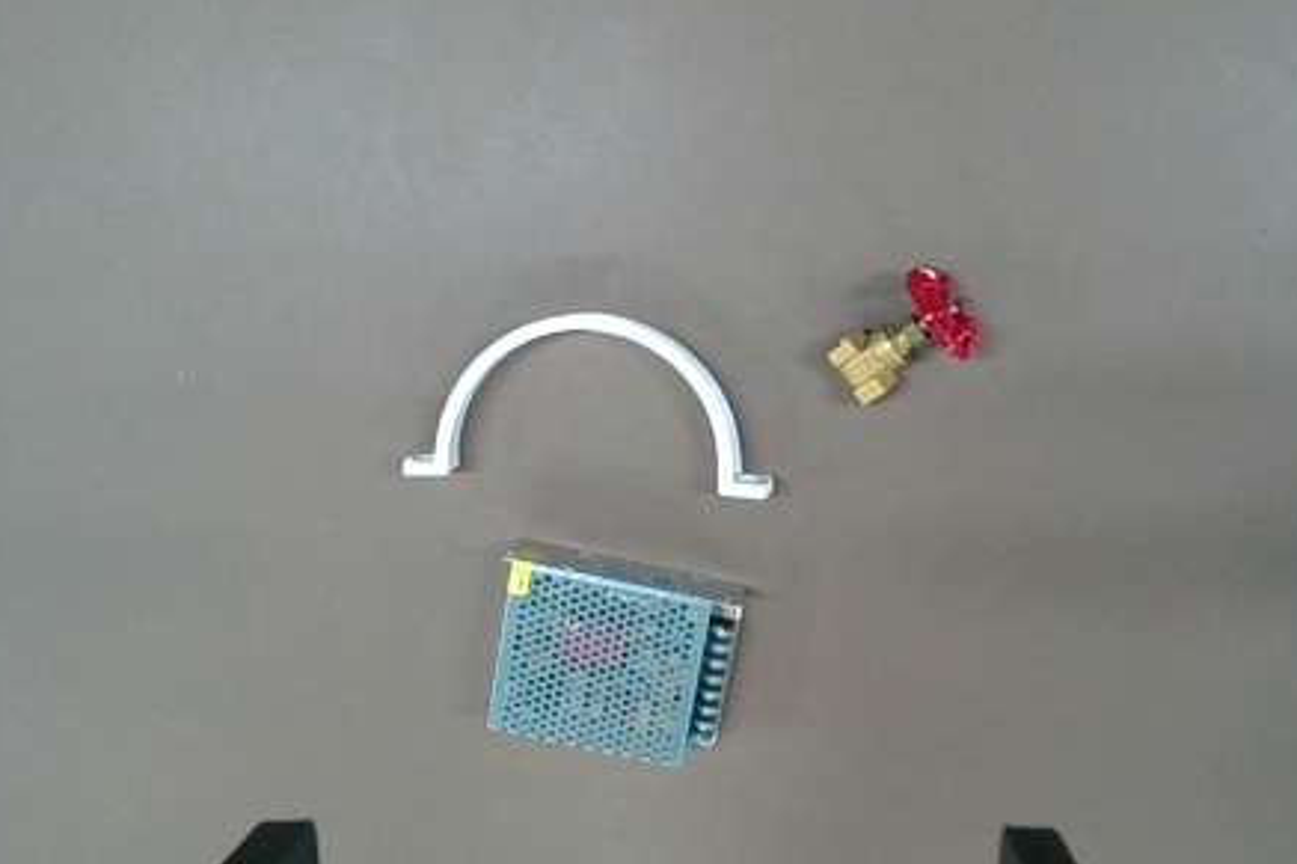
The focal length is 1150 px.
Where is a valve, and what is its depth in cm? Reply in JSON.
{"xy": [871, 360], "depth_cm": 59.0}
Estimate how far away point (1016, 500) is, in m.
0.622
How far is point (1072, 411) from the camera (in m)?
0.611
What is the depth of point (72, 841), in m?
0.708
